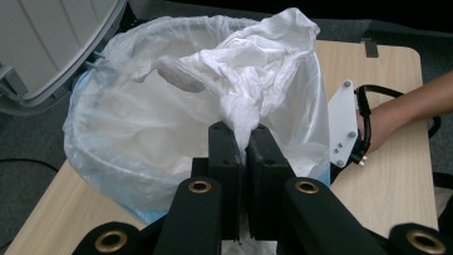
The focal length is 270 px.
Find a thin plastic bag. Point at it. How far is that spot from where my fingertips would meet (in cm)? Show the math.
Where the fingertips would meet: pixel (235, 142), depth ~ 11.4 cm
Thin plastic bag: pixel (191, 72), depth ~ 12.9 cm
Ahead = object depth - fingertip depth = 12.9 - 11.4 = 1.5 cm
Right of the fingertips ~ -1.9 cm
Down from the fingertips ~ -3.2 cm
Straight-line distance = sqrt(ahead**2 + right**2 + down**2) = sqrt(1.5**2 + (-1.9)**2 + (-3.2)**2) = 4.0 cm
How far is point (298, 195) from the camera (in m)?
0.068
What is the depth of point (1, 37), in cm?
16.8
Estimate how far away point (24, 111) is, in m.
0.201
